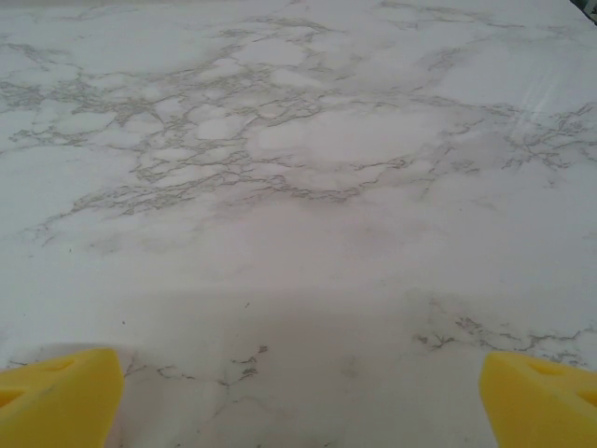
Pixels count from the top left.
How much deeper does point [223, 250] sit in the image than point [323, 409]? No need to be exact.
44 mm
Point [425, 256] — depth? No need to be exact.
176 mm
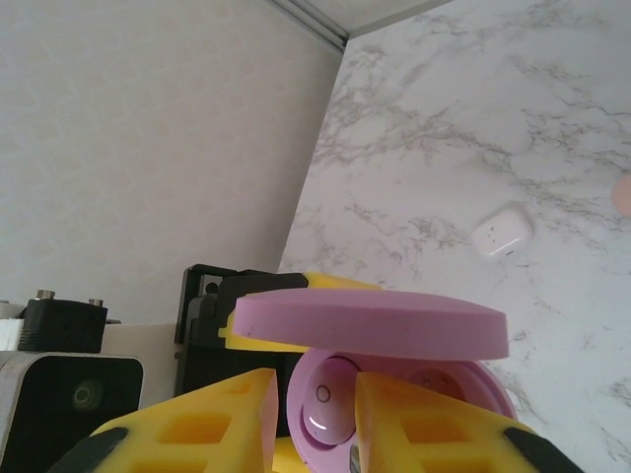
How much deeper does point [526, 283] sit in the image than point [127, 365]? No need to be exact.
262 mm
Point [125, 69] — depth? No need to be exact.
602 mm
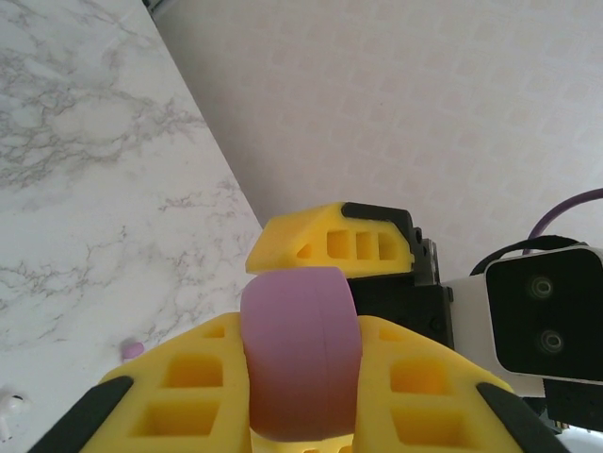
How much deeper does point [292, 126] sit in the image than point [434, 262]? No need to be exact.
500 mm
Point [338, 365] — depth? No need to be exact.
71 mm
